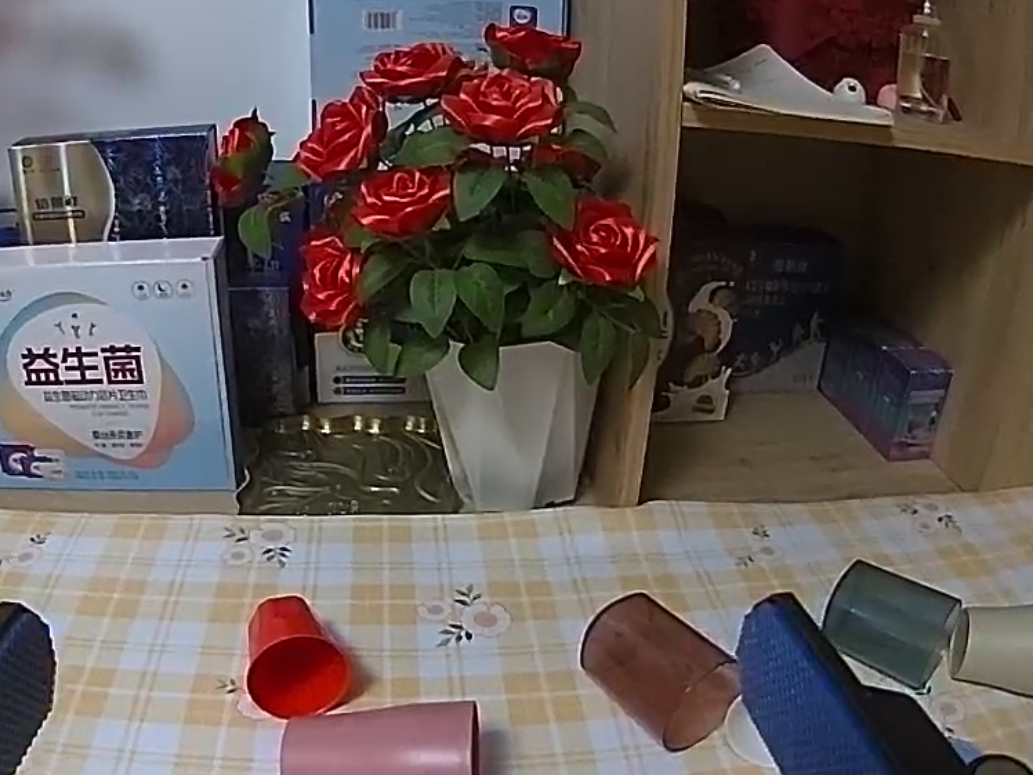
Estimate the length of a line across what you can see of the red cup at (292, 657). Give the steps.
Physical span: about 6.4 cm
Endpoints: (247, 657), (348, 657)
Span in the image = 348 - 247 = 101 px
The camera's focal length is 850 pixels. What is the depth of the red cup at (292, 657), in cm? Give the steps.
Distance from the camera = focal length * physical span / span in the image = 850 * 6.4 / 101 = 53.9 cm
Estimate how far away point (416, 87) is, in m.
0.59
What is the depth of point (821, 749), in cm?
8.4
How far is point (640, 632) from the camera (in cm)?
49.7
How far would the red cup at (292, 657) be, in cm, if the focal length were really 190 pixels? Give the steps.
Distance from the camera = focal length * physical span / span in the image = 190 * 6.4 / 101 = 12.0 cm
